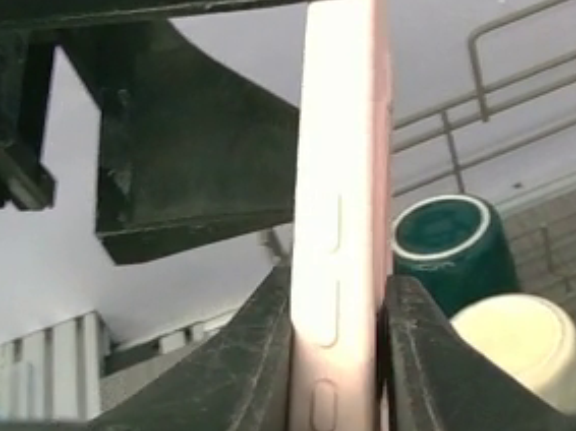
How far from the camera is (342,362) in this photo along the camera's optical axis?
0.351 feet

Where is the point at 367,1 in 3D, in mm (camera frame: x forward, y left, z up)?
(136, -14, 37)

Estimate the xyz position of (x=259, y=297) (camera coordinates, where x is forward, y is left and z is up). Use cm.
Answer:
(12.8, 0.4, -1.3)

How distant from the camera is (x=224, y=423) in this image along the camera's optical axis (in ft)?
0.262

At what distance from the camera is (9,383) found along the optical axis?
71.5 centimetres

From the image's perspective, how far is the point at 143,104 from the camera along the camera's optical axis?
22.6 centimetres

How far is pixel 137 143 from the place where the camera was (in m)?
0.221

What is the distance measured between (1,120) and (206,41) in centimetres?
42.1

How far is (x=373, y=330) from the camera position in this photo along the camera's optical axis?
0.362 ft

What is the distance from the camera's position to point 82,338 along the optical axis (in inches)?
28.57

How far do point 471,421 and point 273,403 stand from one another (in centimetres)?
2.3

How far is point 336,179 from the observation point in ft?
0.394

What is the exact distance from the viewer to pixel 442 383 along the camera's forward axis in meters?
0.090

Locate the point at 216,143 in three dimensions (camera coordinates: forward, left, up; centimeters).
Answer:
(21.7, 1.9, 1.9)

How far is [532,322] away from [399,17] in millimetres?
272

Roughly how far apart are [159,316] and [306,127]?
0.649 metres

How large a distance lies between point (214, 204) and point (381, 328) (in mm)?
96
